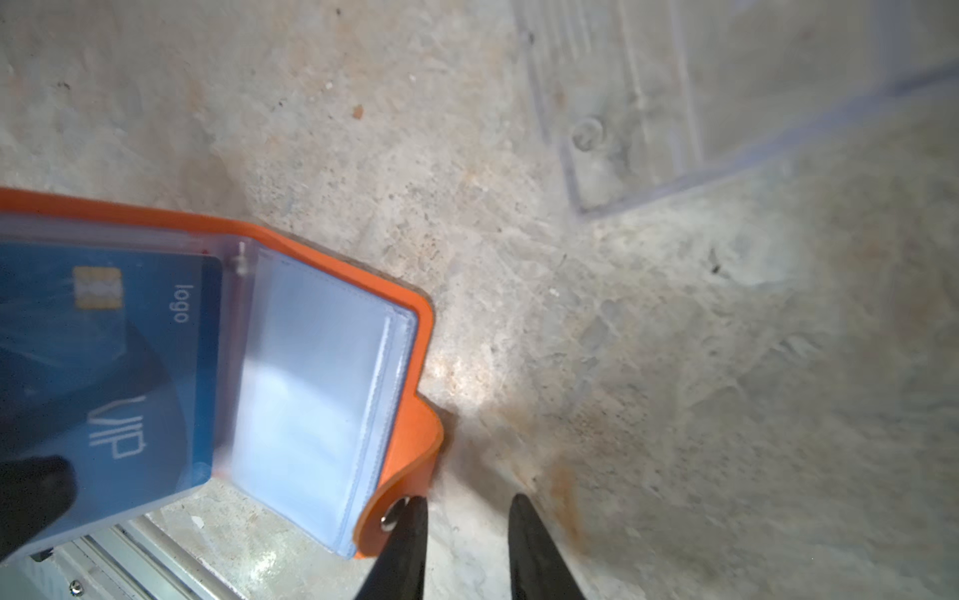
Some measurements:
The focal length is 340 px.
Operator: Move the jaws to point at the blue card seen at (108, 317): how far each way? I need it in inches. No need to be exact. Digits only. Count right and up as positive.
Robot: [-4, +2]
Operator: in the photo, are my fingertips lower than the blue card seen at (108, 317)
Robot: yes
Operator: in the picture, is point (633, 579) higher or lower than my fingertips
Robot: lower
